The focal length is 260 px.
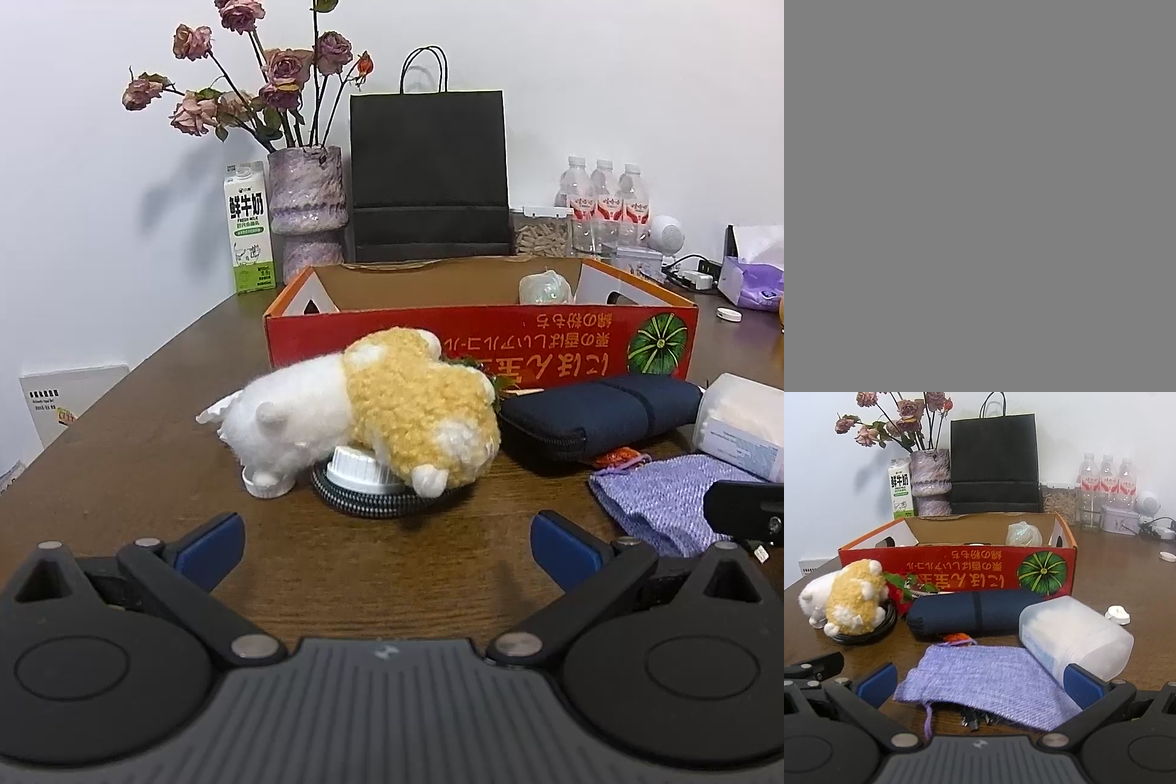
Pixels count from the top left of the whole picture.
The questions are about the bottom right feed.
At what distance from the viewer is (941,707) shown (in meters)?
0.182

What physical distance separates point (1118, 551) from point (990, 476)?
16.13 inches

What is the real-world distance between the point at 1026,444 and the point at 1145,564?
1.440 feet

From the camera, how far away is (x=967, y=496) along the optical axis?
0.733m

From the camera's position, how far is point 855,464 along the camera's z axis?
2.882 feet

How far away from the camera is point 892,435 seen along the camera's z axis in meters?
0.683

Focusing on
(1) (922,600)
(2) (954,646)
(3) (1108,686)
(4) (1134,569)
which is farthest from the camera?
(4) (1134,569)

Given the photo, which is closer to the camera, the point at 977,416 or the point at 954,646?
the point at 954,646

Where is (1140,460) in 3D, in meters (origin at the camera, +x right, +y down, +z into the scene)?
(0.506, -0.417, 0.627)

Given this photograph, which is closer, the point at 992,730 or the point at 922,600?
the point at 992,730

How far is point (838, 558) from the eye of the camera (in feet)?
1.849

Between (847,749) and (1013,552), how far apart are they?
0.268 metres

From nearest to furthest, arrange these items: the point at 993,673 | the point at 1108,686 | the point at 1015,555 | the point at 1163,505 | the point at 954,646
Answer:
the point at 1108,686
the point at 993,673
the point at 954,646
the point at 1015,555
the point at 1163,505

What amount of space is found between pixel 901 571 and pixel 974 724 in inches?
9.14

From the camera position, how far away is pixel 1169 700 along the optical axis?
66 millimetres

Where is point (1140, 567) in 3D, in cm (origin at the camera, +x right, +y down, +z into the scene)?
(29.8, -4.2, 41.0)

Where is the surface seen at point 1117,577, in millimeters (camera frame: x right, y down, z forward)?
(223, -20, 374)

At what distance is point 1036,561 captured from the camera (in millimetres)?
292

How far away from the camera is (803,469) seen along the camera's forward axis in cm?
93.4

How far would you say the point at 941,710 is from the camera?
0.586 ft

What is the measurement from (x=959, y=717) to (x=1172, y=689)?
0.148 m

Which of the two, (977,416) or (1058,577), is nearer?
(1058,577)

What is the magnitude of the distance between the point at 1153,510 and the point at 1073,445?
321 millimetres
